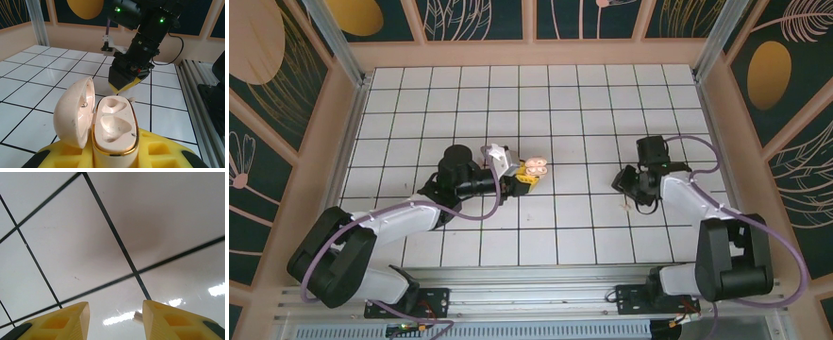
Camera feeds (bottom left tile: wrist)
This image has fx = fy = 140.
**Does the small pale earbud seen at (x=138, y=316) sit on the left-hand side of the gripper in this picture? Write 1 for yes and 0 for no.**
0

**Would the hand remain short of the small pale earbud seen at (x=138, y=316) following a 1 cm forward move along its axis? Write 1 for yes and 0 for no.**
1

